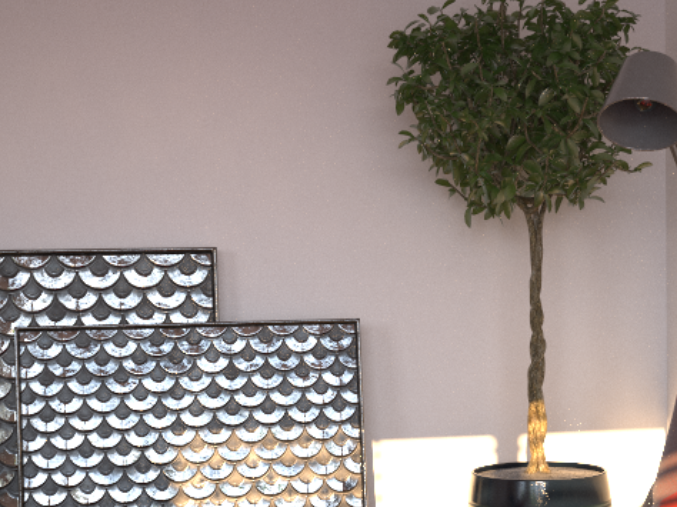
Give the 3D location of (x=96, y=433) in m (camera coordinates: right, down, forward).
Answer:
(-0.72, 0.53, 3.76)

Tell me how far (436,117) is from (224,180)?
780mm

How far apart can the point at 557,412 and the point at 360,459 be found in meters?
0.74

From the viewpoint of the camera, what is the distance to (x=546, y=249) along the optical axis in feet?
13.6

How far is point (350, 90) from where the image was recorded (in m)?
4.10

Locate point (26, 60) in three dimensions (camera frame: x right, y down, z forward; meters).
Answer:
(-0.94, -0.57, 3.97)

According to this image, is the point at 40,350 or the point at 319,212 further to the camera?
the point at 319,212

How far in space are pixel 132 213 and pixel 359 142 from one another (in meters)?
0.75

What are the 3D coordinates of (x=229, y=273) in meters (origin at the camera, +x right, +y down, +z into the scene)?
(-0.34, 0.07, 4.02)

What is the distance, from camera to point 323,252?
407cm

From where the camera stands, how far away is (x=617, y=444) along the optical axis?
164 inches

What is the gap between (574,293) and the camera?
13.7 ft

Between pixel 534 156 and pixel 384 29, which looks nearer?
pixel 534 156

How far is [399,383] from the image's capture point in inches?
161

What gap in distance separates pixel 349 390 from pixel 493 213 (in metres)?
0.70

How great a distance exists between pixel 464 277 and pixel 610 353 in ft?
1.84

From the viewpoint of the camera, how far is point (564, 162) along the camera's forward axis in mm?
3582

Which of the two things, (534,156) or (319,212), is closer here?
(534,156)

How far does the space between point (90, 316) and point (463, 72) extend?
1.33 metres

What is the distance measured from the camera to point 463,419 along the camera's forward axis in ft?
13.5

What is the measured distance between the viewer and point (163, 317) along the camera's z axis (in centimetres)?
390
